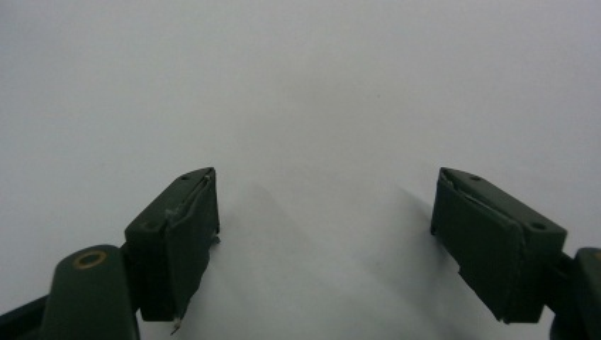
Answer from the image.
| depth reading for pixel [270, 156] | 12.0cm |
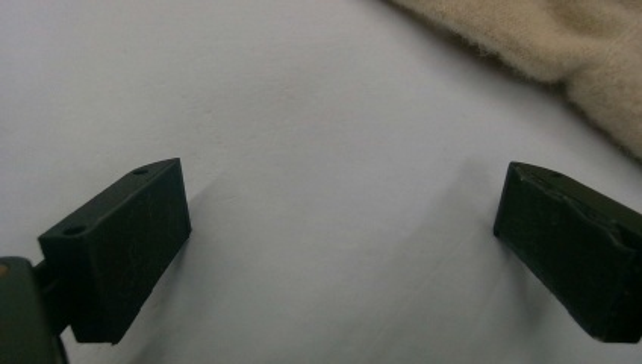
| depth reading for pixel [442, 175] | 10.8cm |
